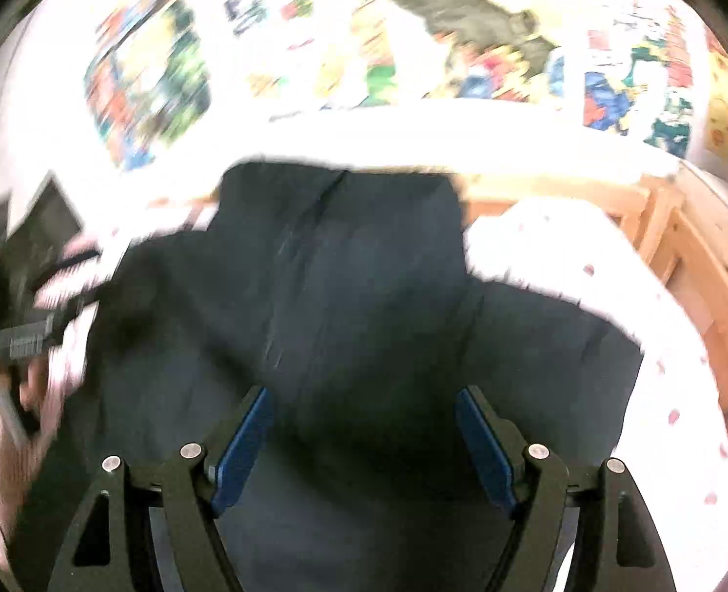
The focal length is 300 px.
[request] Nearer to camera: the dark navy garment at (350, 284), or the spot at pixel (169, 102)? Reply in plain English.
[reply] The dark navy garment at (350, 284), by the look of it.
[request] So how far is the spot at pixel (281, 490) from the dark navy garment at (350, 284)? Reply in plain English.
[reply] 16.3 cm or so.
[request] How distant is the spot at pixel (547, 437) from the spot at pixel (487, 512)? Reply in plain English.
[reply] approx 5.5 cm
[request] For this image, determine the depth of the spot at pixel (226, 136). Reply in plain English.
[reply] 49.3 cm or so.
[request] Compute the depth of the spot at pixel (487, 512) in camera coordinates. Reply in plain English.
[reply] Maybe 12.7 cm.
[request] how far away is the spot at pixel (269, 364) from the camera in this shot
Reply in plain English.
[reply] 23.8 cm or so.
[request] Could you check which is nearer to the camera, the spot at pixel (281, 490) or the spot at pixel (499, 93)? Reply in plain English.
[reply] It's the spot at pixel (281, 490).
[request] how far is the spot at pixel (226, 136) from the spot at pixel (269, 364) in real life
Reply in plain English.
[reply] Just about 49.2 cm.
